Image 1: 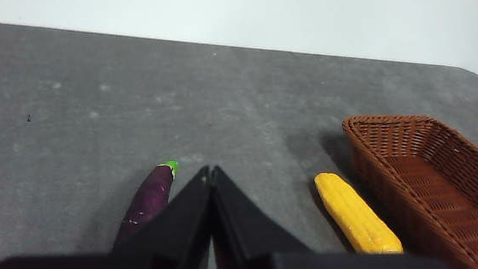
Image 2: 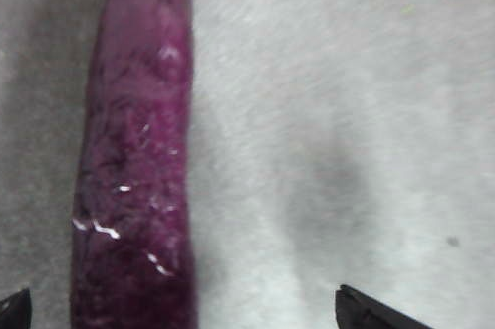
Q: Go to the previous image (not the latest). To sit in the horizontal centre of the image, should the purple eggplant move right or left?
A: Right.
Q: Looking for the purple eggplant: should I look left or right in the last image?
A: Left.
